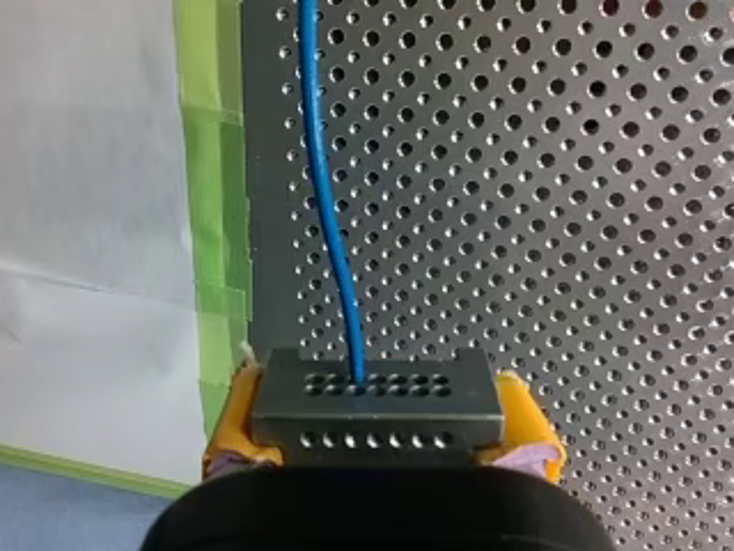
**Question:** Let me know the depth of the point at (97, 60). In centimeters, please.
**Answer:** Approximately 43.1 centimeters.

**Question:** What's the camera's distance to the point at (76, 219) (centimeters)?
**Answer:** Approximately 50.5 centimeters.

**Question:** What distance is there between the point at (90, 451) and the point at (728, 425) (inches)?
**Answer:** Approximately 20.5 inches.

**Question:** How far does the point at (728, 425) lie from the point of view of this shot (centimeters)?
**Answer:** Approximately 44.4 centimeters.

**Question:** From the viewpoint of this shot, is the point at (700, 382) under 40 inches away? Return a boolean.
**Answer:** True

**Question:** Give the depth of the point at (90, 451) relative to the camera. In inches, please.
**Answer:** Approximately 24.7 inches.

